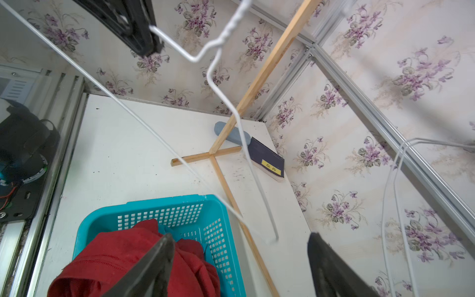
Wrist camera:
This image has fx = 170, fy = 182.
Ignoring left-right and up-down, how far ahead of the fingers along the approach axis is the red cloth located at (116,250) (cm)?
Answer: 7.9
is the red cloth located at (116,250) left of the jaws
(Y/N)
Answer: Y
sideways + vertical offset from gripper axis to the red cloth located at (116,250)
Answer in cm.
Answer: 16.7 to the left; 12.8 down
